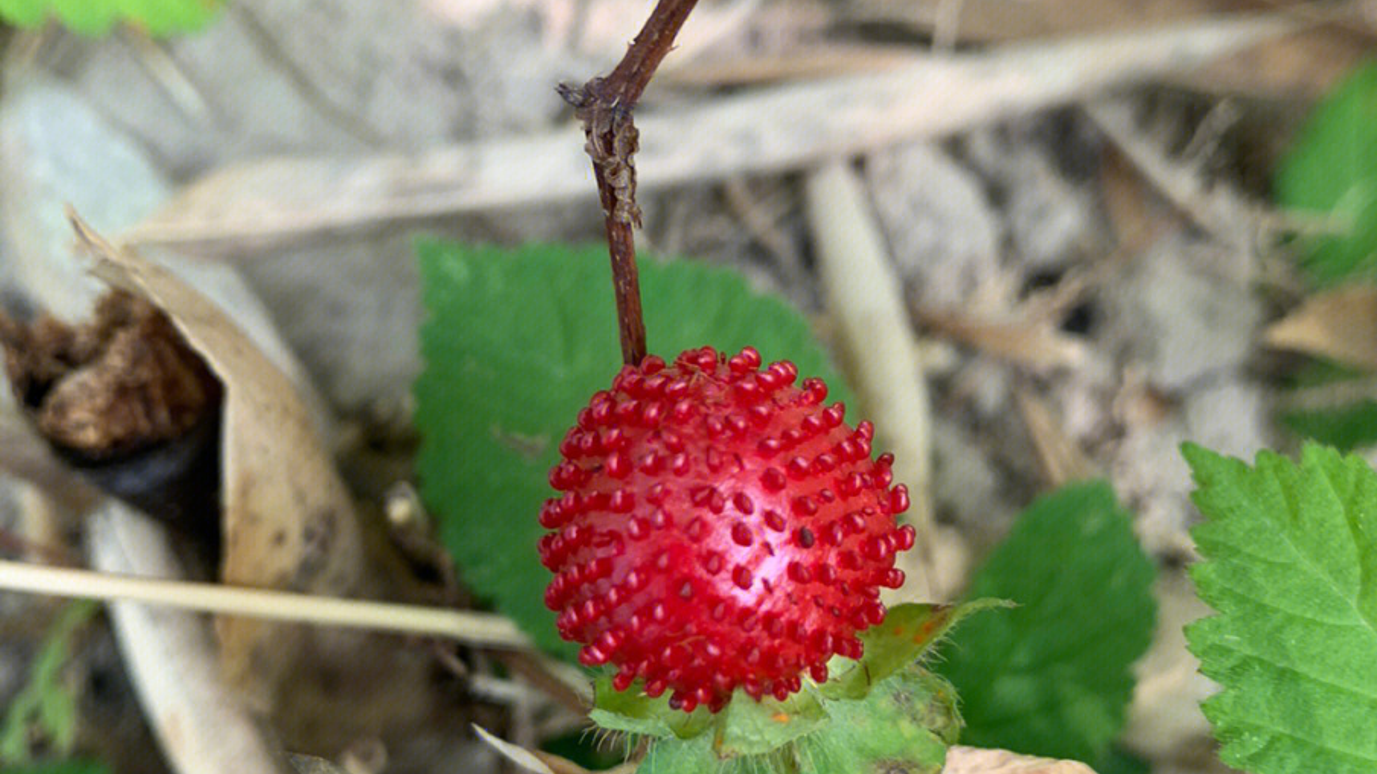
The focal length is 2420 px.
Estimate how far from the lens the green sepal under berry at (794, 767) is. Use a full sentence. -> The distance between the lens and the green sepal under berry at (794, 767) is 9.5 cm.
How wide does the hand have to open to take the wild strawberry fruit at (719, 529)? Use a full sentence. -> Width-wise, the wild strawberry fruit at (719, 529) comes in at 1.4 cm.
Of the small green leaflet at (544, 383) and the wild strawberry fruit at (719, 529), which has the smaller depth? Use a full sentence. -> Between the wild strawberry fruit at (719, 529) and the small green leaflet at (544, 383), the nearer to the camera turns out to be the wild strawberry fruit.
